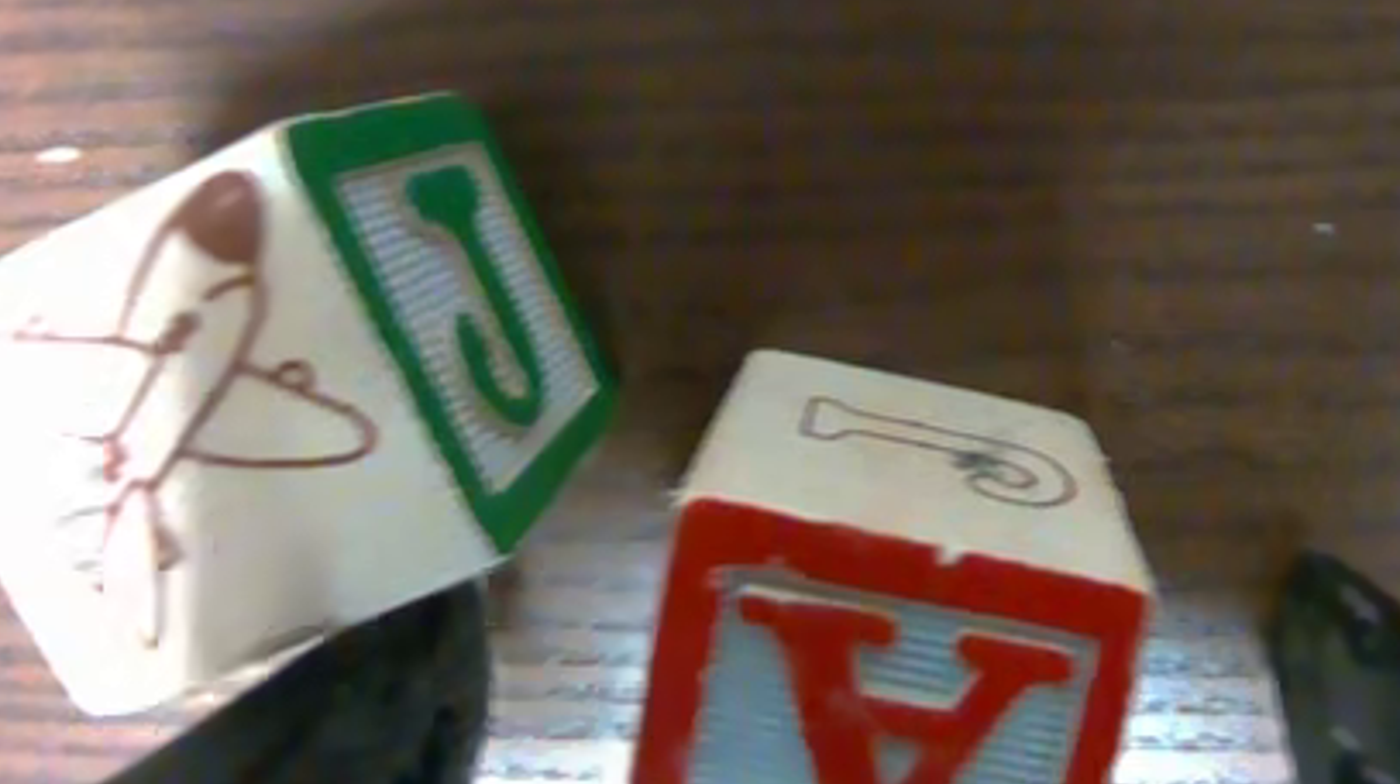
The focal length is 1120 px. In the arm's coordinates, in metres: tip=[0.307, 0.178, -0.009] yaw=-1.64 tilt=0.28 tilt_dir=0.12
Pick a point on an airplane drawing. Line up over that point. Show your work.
Airplane drawing: pixel (153, 390)
Going straight down, the gripper lands at: (861, 659)
Offset right in the image ≈ -0.040 m
Offset up in the image ≈ 0.029 m
Image right, in the arm's axes = (cos(yaw), sin(yaw)) = (cos(-1.64), sin(-1.64)) = (-0.069, -0.998)
Image up, in the arm's axes = (-sin(yaw), cos(yaw)) = (0.998, -0.069)
Move = offset right × image right + offset up × image up = -0.040 × (-0.069, -0.998) + 0.029 × (0.998, -0.069) = (0.032, 0.038) m
New position = tip + move = (0.307, 0.178) + (0.032, 0.038) = (0.339, 0.216) m
Distance to move = √(0.032² + 0.038²) = 0.050 m
Lined up before moving (within 0.02 m)? 0.050 ≥ 0.02, so no
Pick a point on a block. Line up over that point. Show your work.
Block: pixel (249, 397)
Going straight down, the gripper lands at: (861, 659)
Offset right in the image ≈ -0.035 m
Offset up in the image ≈ 0.030 m
Image right, in the arm's axes = (cos(yaw), sin(yaw)) = (cos(-1.64), sin(-1.64)) = (-0.069, -0.998)
Image up, in the arm's axes = (-sin(yaw), cos(yaw)) = (0.998, -0.069)
Move = offset right × image right + offset up × image up = -0.035 × (-0.069, -0.998) + 0.030 × (0.998, -0.069) = (0.032, 0.033) m
New position = tip + move = (0.307, 0.178) + (0.032, 0.033) = (0.339, 0.211) m
Distance to move = √(0.032² + 0.033²) = 0.046 m
Lined up before moving (within 0.02 m)? 0.046 ≥ 0.02, so no
